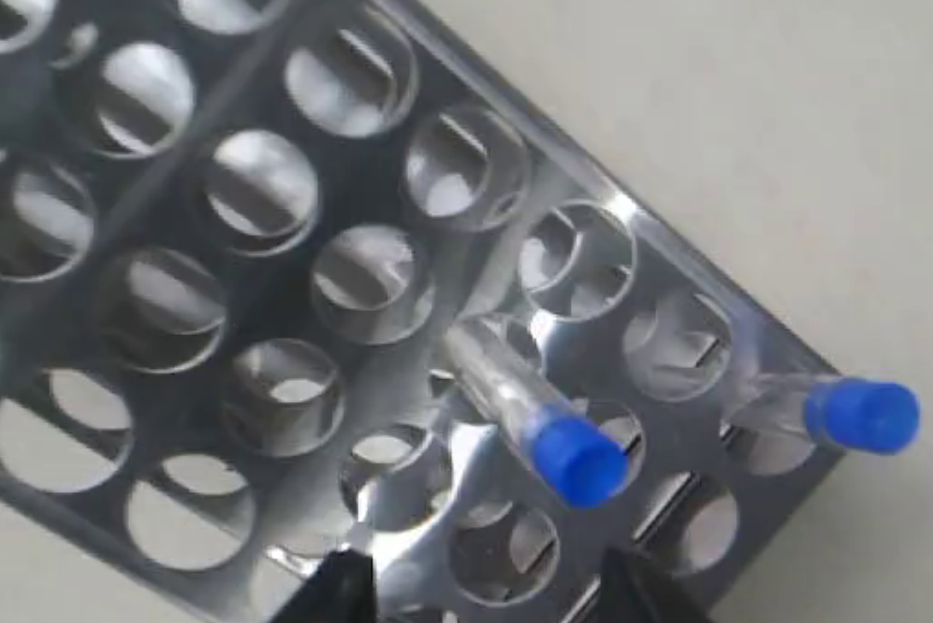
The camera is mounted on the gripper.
[INFO] the blue cap @ 577,458 lateral side: Right.
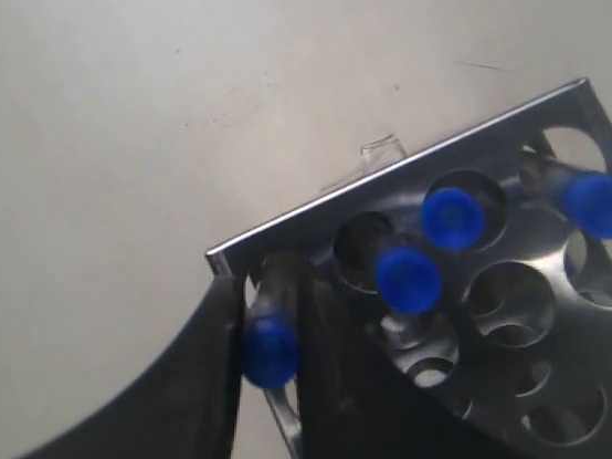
[INFO] the blue cap @ 410,284 lateral side: Right.
